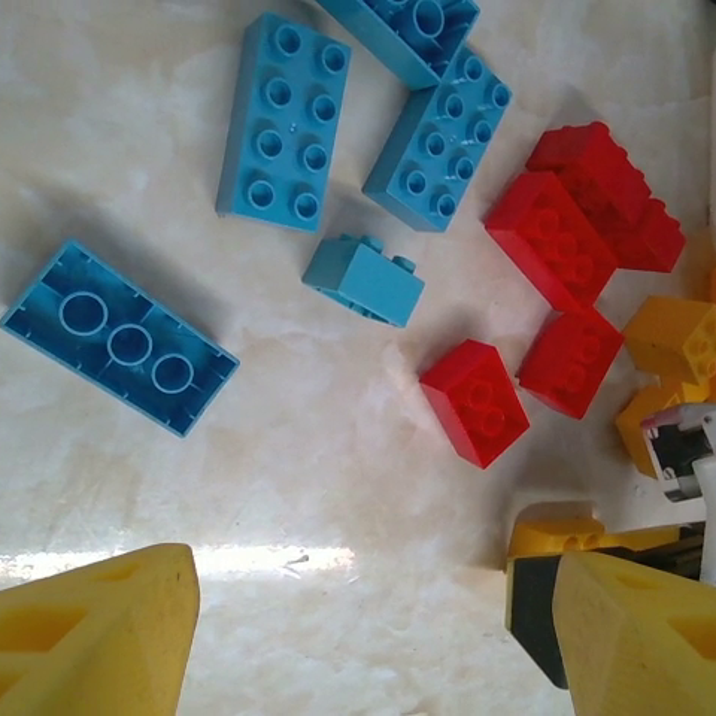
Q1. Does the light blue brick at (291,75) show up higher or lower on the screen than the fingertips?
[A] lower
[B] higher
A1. [B]

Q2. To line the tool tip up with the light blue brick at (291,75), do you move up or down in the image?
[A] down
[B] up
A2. [B]

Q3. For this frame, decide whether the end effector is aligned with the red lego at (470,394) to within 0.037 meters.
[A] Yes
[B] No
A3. [B]

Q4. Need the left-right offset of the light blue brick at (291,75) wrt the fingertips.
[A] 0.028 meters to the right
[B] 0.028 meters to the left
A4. [B]

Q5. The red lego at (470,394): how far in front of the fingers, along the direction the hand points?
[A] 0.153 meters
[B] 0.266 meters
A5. [A]

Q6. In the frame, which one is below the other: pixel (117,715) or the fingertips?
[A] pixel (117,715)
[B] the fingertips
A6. [A]

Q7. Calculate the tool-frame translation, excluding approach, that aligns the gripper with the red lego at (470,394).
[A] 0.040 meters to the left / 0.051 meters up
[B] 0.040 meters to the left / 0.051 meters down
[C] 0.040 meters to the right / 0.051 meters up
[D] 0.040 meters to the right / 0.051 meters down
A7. [D]

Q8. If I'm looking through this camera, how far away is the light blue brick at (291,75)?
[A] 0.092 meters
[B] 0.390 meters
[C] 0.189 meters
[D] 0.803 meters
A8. [C]

